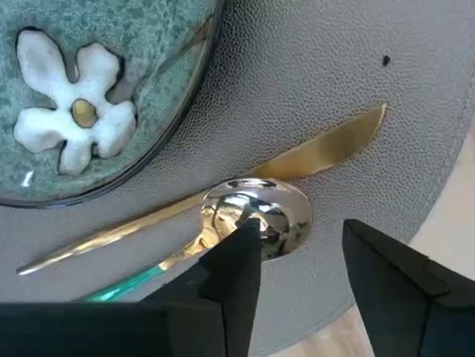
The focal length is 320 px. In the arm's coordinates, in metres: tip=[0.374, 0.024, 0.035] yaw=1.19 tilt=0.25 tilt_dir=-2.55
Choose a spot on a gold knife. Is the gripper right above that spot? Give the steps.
Gold knife: at (327, 150)
Going straight down, the gripper lands at: (317, 200)
Error right in the picture ~ 0.004 m
Error up in the picture ~ 0.023 m
Picture right, in the arm's axes = (cos(yaw), sin(yaw)) = (cos(1.19), sin(1.19)) = (0.372, 0.928)
Picture up, in the arm's axes = (-sin(yaw), cos(yaw)) = (-0.928, 0.372)
Move = error right * picture right + error up * picture up = 0.004 * (0.372, 0.928) + 0.023 * (-0.928, 0.372) = (-0.020, 0.012) m
Goal = tip + move = (0.374, 0.024) + (-0.020, 0.012) = (0.354, 0.036) m
Length of the move = sqrt((-0.020)**2 + 0.012**2) = 0.023 m
Lined up (within 0.02 m)? 0.023 >= 0.02, so no
